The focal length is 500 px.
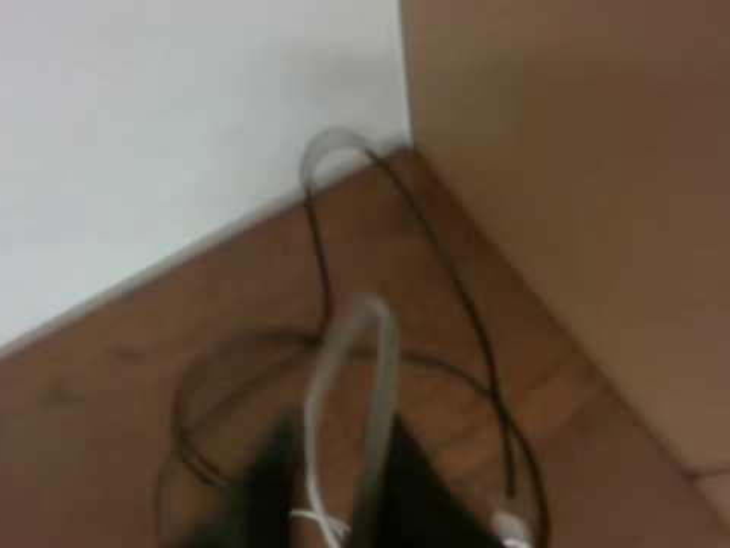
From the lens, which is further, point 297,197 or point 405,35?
point 297,197

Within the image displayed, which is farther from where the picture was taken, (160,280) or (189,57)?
(160,280)

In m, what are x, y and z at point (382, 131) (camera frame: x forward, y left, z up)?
(0.554, -0.018, 0.159)

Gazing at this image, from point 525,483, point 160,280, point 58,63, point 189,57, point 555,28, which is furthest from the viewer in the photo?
point 160,280

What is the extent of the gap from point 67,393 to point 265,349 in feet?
0.695

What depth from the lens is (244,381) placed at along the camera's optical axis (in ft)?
1.535

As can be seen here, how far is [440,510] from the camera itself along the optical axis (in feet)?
0.197

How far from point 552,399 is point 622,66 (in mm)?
274

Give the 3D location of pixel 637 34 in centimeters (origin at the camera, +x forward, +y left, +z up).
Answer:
(24.4, -12.9, 11.4)

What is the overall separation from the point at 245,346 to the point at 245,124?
213 mm

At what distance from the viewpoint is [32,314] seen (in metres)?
0.485

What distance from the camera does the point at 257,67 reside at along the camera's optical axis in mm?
409

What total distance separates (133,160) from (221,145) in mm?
80

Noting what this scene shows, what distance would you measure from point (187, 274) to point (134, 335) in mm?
85

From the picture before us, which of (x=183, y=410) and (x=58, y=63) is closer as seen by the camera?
(x=58, y=63)

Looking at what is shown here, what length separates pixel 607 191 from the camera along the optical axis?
0.322m

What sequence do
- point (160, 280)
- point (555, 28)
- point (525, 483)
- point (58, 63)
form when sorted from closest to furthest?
point (555, 28)
point (58, 63)
point (525, 483)
point (160, 280)

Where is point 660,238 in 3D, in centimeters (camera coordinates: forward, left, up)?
(30.2, -17.2, 2.1)

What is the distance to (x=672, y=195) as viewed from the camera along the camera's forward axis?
277 millimetres

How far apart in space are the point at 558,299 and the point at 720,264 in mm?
176

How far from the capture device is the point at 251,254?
531 millimetres

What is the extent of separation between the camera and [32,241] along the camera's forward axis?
0.418m

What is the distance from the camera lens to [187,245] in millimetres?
530
